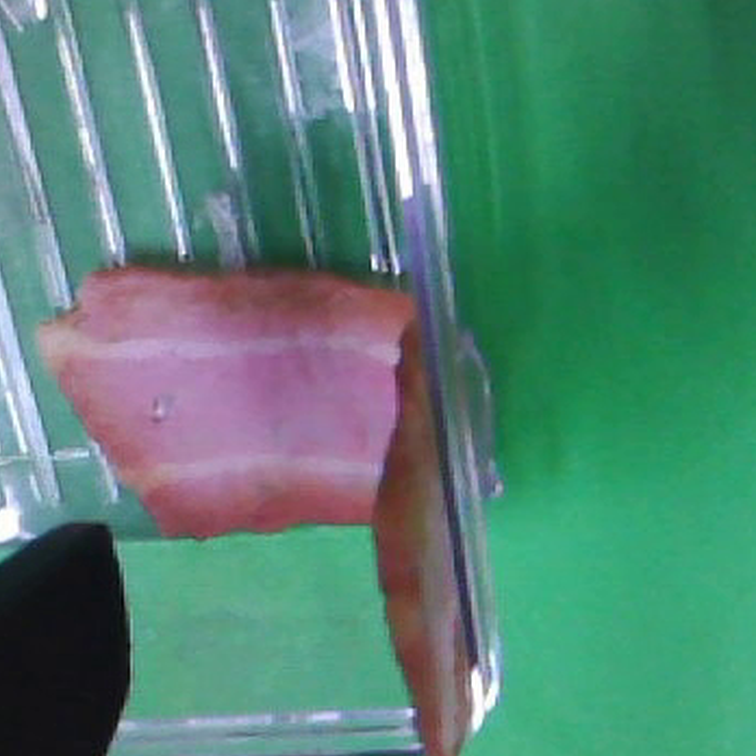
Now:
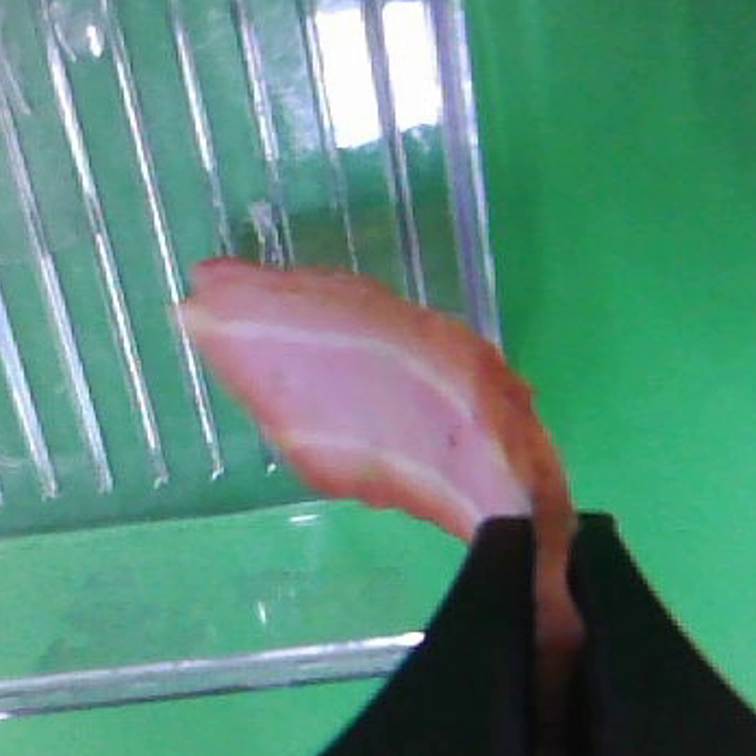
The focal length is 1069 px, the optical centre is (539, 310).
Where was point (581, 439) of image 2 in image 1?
[574, 472]
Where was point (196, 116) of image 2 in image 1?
[148, 95]
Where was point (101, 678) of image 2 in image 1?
hidden
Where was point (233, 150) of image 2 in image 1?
[188, 133]
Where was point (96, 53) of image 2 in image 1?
[38, 21]
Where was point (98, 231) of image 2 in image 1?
[42, 218]
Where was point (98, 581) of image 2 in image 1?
hidden
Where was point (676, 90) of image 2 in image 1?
[690, 79]
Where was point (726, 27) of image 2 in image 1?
[750, 7]
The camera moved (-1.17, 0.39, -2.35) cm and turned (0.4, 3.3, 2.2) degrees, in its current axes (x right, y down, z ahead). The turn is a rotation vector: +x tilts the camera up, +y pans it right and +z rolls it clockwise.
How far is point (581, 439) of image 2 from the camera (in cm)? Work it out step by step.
Same point in image 1: (574, 472)
Lens distortion: small
Corrected for the turn = (574, 472) rotated by (-0.4, -3.3, -2.2) degrees = (519, 479)
Parallax in x = 519 - 581 = -62 px
Pixels from centre = 519 - 539 = -20 px
Depth = (focal length * move right - pixels from centre * move ahead) / parallax = (1069 * (-1.17) - (-20) * (-2.35)) / (-62) = (-1250.73 - 47) / (-62) = -1297.73 / (-62) = 20.9 cm
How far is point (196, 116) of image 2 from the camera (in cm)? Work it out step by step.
Same point in image 1: (148, 95)
Lens distortion: small
Corrected for the turn = (148, 95) rotated by (-0.4, -3.3, -2.2) degrees = (69, 115)
Parallax in x = 69 - 196 = -127 px
Pixels from centre = 69 - 539 = -470 px
Depth = (focal length * move right - pixels from centre * move ahead) / parallax = (1069 * (-1.17) - (-470) * (-2.35)) / (-127) = (-1250.73 - 1104.5) / (-127) = -2355.23 / (-127) = 18.5 cm
